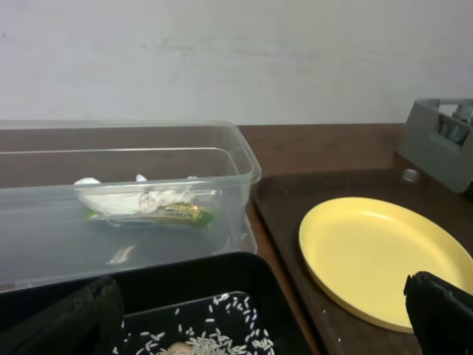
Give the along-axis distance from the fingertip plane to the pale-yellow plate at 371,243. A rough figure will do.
23 cm
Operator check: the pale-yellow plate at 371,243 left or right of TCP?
right
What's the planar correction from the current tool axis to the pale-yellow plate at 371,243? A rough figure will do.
13 cm to the right / 16 cm down
